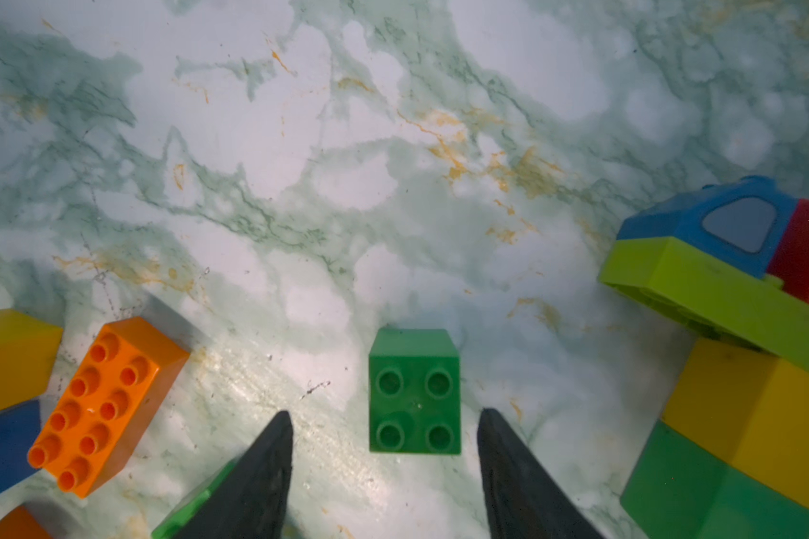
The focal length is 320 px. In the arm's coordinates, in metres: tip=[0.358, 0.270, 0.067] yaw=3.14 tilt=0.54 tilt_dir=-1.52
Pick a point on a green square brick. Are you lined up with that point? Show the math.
Green square brick: pixel (414, 391)
Going straight down, the gripper lands at: (380, 404)
Error right in the picture ≈ 0.011 m
Error up in the picture ≈ 0.004 m
Picture right, in the arm's axes = (cos(yaw), sin(yaw)) = (cos(3.14), sin(3.14)) = (-1.000, 0.002)
Picture up, in the arm's axes = (-sin(yaw), cos(yaw)) = (-0.002, -1.000)
Move = error right × picture right + error up × picture up = 0.011 × (-1.000, 0.002) + 0.004 × (-0.002, -1.000) = (-0.011, -0.004) m
New position = tip + move = (0.358, 0.270) + (-0.011, -0.004) = (0.347, 0.266) m
Distance to move = √((-0.011)² + (-0.004)²) = 0.012 m
Lined up (within 0.02 m)? 0.012 < 0.02, so yes
